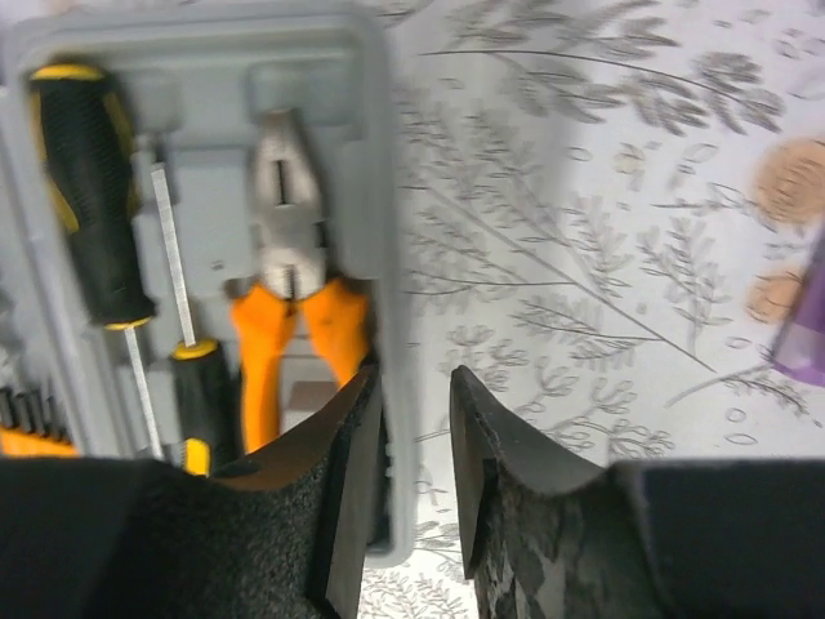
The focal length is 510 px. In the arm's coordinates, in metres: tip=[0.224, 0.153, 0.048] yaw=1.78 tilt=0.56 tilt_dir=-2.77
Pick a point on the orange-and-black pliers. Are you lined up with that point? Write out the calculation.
Orange-and-black pliers: at (293, 284)
Where the gripper would land: (427, 327)
Offset right in the picture ≈ -0.044 m
Offset up in the picture ≈ 0.021 m
Picture right, in the arm's axes = (cos(yaw), sin(yaw)) = (cos(1.78), sin(1.78)) = (-0.208, 0.978)
Picture up, in the arm's axes = (-sin(yaw), cos(yaw)) = (-0.978, -0.208)
Move = offset right × picture right + offset up × picture up = -0.044 × (-0.208, 0.978) + 0.021 × (-0.978, -0.208) = (-0.011, -0.047) m
Goal = tip + move = (0.224, 0.153) + (-0.011, -0.047) = (0.213, 0.106) m
Distance to move = √((-0.011)² + (-0.047)²) = 0.048 m
Lined up (within 0.02 m)? 0.048 ≥ 0.02, so no
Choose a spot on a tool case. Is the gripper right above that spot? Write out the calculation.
Tool case: at (199, 70)
Where the gripper would land: (427, 327)
Offset right in the picture ≈ -0.077 m
Offset up in the picture ≈ 0.090 m
Picture right, in the arm's axes = (cos(yaw), sin(yaw)) = (cos(1.78), sin(1.78)) = (-0.208, 0.978)
Picture up, in the arm's axes = (-sin(yaw), cos(yaw)) = (-0.978, -0.208)
Move = offset right × picture right + offset up × picture up = -0.077 × (-0.208, 0.978) + 0.090 × (-0.978, -0.208) = (-0.072, -0.094) m
Goal = tip + move = (0.224, 0.153) + (-0.072, -0.094) = (0.152, 0.059) m
Distance to move = √((-0.072)² + (-0.094)²) = 0.118 m
Lined up (within 0.02 m)? 0.118 ≥ 0.02, so no
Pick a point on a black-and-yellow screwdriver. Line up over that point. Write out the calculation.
Black-and-yellow screwdriver: at (84, 136)
Where the gripper would land: (427, 327)
Offset right in the picture ≈ -0.105 m
Offset up in the picture ≈ 0.068 m
Picture right, in the arm's axes = (cos(yaw), sin(yaw)) = (cos(1.78), sin(1.78)) = (-0.208, 0.978)
Picture up, in the arm's axes = (-sin(yaw), cos(yaw)) = (-0.978, -0.208)
Move = offset right × picture right + offset up × picture up = -0.105 × (-0.208, 0.978) + 0.068 × (-0.978, -0.208) = (-0.045, -0.117) m
Goal = tip + move = (0.224, 0.153) + (-0.045, -0.117) = (0.179, 0.036) m
Distance to move = √((-0.045)² + (-0.117)²) = 0.125 m
Lined up before moving (within 0.02 m)? 0.125 ≥ 0.02, so no
